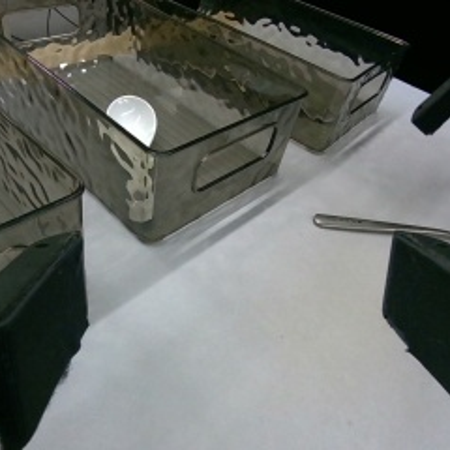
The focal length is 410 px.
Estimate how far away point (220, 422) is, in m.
0.202
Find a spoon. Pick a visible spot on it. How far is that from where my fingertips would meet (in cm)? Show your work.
Where the fingertips would meet: pixel (238, 252), depth ≈ 11.4 cm
Spoon: pixel (130, 109), depth ≈ 35.0 cm
Ahead = object depth - fingertip depth = 35.0 - 11.4 = 23.6 cm
Right of the fingertips ≈ -7.3 cm
Down from the fingertips ≈ -10.7 cm
Straight-line distance = sqrt(ahead^2 + right^2 + down^2) = sqrt(23.6^2 + (-7.3)^2 + (-10.7)^2) = 26.9 cm
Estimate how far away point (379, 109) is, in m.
0.478
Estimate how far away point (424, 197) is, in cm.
36.6
